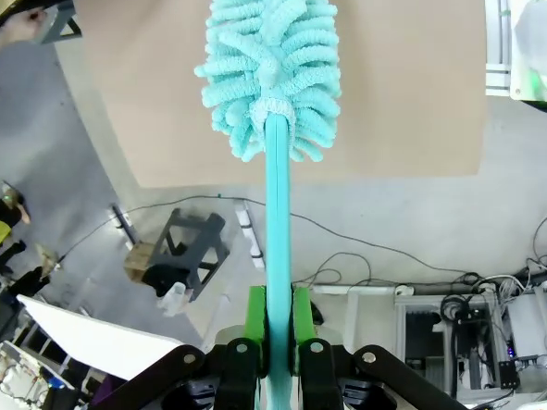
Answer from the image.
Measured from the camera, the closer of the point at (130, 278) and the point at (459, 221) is the point at (459, 221).
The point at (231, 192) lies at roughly 1.76 m from the camera.
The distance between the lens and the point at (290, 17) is 0.15 m.
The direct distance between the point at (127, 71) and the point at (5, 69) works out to 1.90 m.
